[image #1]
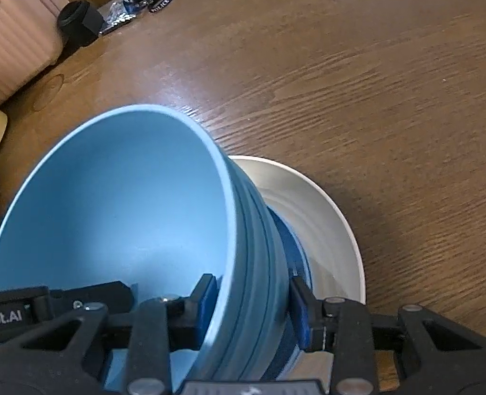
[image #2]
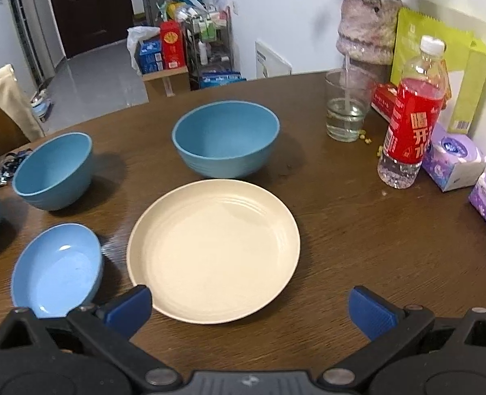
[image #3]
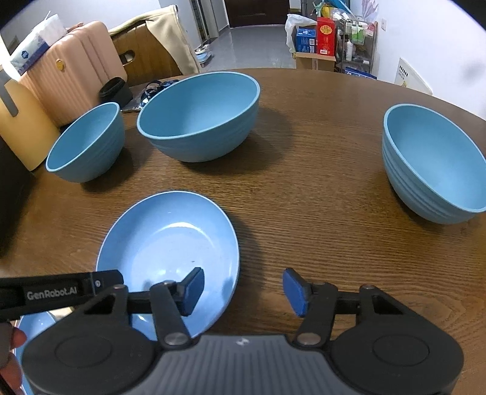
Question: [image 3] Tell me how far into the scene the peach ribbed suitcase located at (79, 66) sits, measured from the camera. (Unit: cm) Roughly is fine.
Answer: 30 centimeters.

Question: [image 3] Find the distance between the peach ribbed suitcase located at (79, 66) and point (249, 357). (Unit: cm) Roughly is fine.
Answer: 57 centimeters.

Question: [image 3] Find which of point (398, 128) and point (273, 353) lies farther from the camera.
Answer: Point (398, 128).

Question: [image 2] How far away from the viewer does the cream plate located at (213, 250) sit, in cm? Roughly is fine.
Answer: 36 centimeters.

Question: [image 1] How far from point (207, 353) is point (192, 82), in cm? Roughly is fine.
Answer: 32 centimeters.

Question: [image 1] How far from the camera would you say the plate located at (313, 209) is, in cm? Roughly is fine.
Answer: 22 centimeters.

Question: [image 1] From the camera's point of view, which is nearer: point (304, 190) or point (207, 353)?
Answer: Point (207, 353).

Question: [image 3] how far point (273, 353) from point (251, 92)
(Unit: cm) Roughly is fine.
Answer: 27 centimeters.

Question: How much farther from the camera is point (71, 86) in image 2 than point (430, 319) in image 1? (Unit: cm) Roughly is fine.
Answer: 284 centimeters.

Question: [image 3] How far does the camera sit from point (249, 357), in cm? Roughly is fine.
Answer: 5 centimeters.

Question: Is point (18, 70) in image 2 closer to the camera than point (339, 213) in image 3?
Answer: No.

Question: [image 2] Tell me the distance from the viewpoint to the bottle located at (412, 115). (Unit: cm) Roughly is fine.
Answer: 33 centimeters.

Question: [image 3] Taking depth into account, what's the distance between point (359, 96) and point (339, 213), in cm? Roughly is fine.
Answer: 26 centimeters.

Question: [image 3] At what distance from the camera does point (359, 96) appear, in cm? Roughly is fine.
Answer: 32 centimeters.

